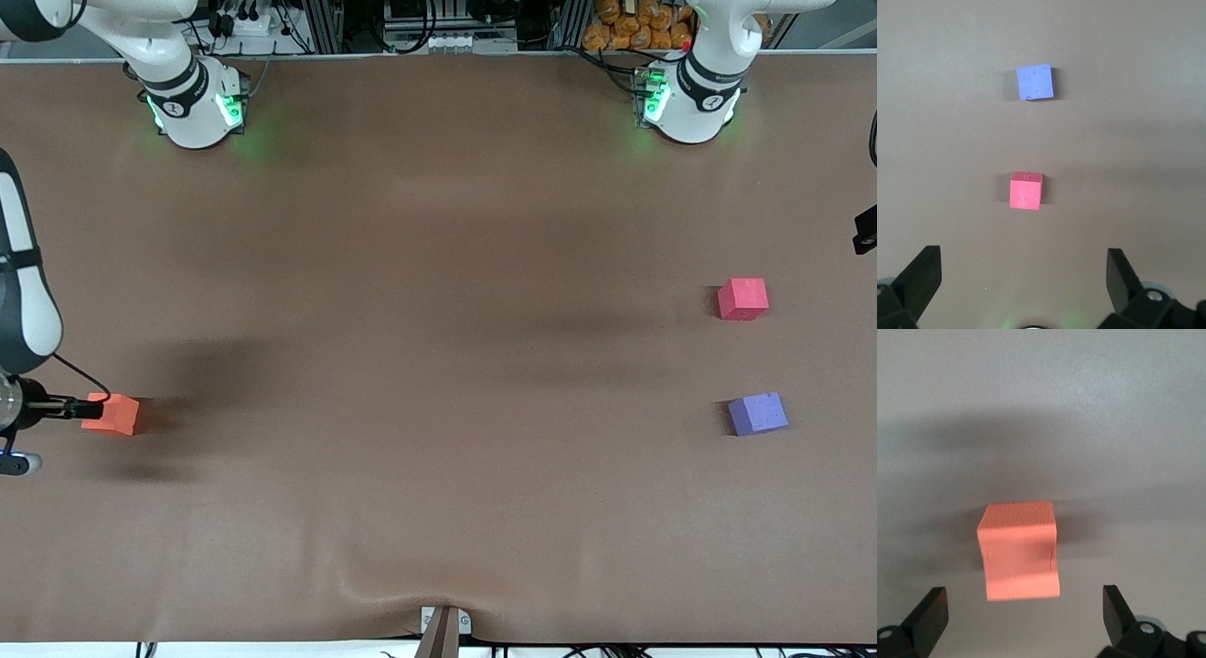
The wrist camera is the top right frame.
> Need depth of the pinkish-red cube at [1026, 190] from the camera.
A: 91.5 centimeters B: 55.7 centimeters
B
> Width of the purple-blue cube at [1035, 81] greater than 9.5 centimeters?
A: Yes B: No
B
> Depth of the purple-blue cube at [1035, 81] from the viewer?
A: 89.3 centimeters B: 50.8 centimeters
B
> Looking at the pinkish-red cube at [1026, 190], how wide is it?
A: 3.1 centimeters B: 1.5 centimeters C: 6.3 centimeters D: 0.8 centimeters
C
